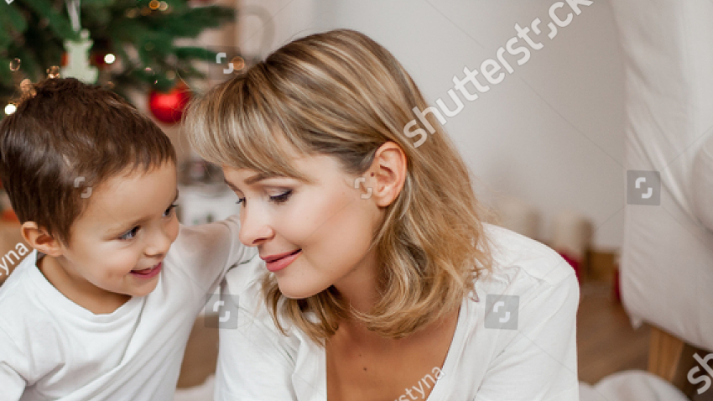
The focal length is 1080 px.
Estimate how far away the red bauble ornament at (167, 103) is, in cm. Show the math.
Opposite edges: (177, 83), (177, 123)
Physical size ~ 8.6 cm
Apparent size = 123 - 83 = 40 px
Depth = focal length * physical size / apparent size = 1080 * 8.6 / 40 = 232.2 cm
